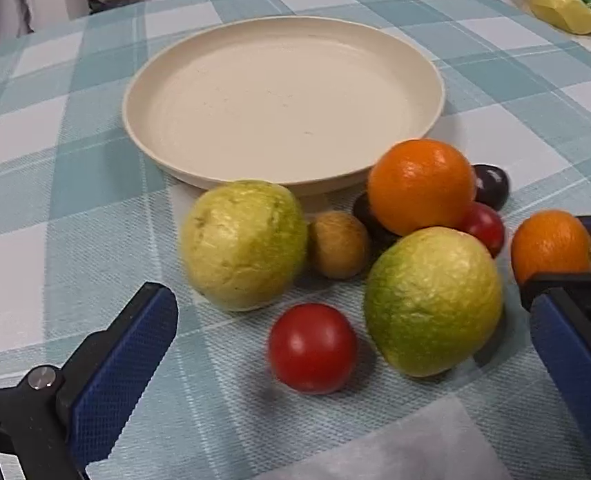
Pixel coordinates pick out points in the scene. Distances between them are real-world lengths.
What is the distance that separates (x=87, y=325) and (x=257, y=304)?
79 millimetres

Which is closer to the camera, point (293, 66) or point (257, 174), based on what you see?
point (257, 174)

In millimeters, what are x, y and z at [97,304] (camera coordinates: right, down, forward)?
(-88, 31, 175)

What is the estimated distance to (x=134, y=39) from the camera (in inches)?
13.94

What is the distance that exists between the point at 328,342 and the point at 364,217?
0.216 ft

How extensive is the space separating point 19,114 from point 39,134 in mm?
48

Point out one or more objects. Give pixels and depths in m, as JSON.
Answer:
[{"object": "red tomato", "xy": [311, 347], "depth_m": 0.133}, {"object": "cream plate", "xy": [172, 119], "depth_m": 0.253}]

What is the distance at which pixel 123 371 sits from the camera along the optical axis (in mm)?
88

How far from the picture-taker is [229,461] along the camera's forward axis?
0.133m

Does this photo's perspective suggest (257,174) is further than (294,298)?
Yes

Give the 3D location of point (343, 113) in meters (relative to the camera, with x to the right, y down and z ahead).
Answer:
(0.029, -0.078, 0.254)

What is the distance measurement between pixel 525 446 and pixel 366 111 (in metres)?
0.209

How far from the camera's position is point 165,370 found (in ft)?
0.513

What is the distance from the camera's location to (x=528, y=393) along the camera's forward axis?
0.457 ft

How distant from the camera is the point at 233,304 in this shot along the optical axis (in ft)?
0.499

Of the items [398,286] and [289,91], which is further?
[289,91]

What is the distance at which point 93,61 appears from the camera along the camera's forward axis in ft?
1.083

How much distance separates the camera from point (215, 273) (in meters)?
0.144
